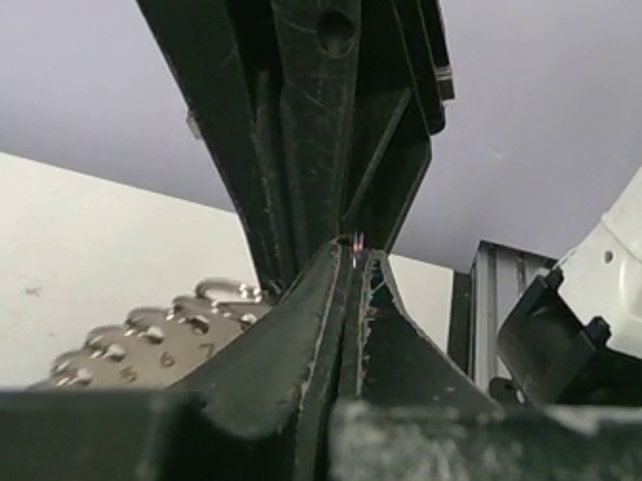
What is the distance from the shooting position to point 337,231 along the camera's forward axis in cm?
16.7

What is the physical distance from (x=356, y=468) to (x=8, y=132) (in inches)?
33.26

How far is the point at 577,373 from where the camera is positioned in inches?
15.44

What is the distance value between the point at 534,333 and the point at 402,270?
0.911 feet

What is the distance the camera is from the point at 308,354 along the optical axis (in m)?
0.092

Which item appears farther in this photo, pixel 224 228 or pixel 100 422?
pixel 224 228

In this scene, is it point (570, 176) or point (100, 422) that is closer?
point (100, 422)

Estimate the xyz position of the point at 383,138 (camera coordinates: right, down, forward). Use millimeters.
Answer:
(16, -25, 185)

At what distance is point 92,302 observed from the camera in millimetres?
585

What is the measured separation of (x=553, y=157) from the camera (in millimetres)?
697

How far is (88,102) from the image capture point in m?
0.766

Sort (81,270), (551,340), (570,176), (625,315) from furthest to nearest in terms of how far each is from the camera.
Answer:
(570,176)
(81,270)
(551,340)
(625,315)

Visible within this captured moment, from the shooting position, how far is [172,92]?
2.443ft

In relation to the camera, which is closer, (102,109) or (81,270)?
(81,270)

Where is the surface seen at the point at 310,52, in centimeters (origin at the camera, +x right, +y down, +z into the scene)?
(-0.2, -4.0, 15.7)

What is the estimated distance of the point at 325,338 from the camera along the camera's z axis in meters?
0.097

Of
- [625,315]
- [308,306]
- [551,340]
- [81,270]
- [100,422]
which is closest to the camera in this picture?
[100,422]

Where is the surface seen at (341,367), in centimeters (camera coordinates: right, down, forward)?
(0.2, 1.5, 8.9)

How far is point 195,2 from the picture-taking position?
15.7 centimetres

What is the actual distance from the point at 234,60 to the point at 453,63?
0.540 meters

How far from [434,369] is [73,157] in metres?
0.771

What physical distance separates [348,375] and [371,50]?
0.115 m

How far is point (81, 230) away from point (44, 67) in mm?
202
